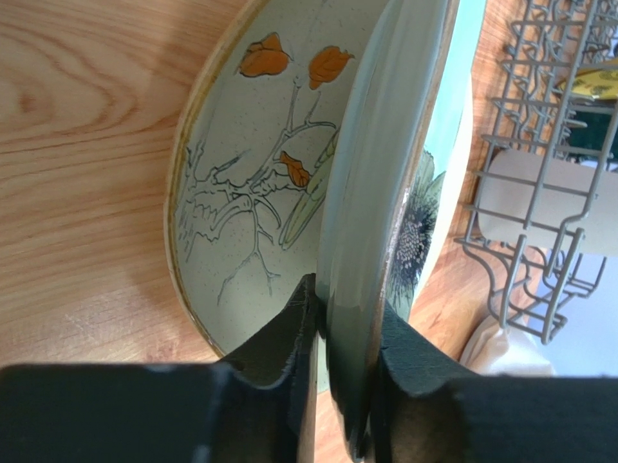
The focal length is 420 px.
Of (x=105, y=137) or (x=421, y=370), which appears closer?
(x=421, y=370)

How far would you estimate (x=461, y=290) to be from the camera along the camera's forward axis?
0.419m

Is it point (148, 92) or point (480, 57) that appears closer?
point (148, 92)

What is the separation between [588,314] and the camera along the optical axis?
2.511ft

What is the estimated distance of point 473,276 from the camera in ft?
1.421

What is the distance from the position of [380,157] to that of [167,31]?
0.082m

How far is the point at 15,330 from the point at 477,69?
1.005 feet

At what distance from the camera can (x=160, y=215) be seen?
144 millimetres

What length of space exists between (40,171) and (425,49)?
0.101 m

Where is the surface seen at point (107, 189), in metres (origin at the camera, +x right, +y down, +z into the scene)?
(-0.059, -0.012, 0.129)

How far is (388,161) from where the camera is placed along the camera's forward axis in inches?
3.50

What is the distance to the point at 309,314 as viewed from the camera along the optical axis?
104 mm

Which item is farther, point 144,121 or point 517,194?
point 517,194

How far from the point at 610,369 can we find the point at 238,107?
913 millimetres

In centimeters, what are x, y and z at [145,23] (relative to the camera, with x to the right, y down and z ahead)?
(-4.6, -5.9, 12.3)

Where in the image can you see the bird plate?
(235, 193)

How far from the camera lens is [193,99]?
0.468 ft

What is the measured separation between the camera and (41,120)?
0.112m
